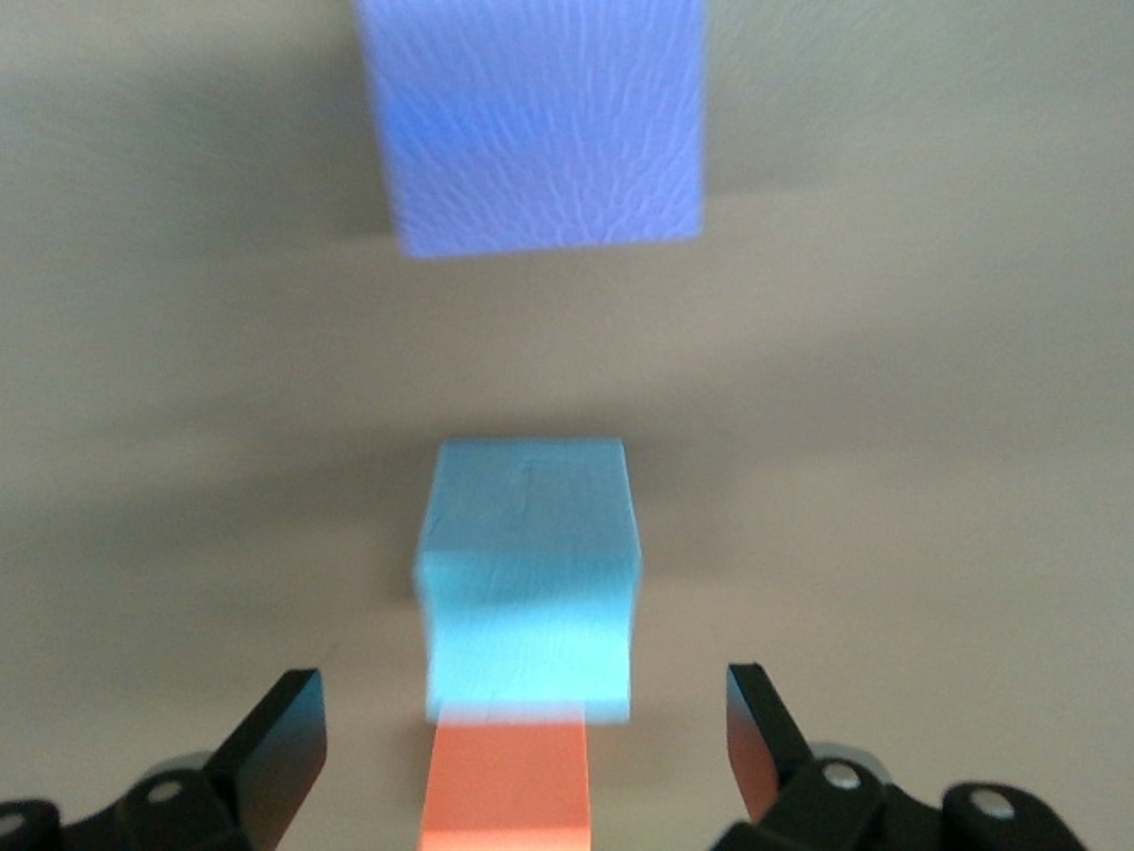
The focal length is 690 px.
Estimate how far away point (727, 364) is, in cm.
21.9
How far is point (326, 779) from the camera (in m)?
0.32
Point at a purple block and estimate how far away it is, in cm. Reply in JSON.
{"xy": [534, 124], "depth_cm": 12.6}
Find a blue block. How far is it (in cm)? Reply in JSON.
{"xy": [528, 587], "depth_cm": 17.9}
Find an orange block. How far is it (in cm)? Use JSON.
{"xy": [511, 788], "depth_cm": 26.3}
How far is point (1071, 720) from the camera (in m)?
0.31
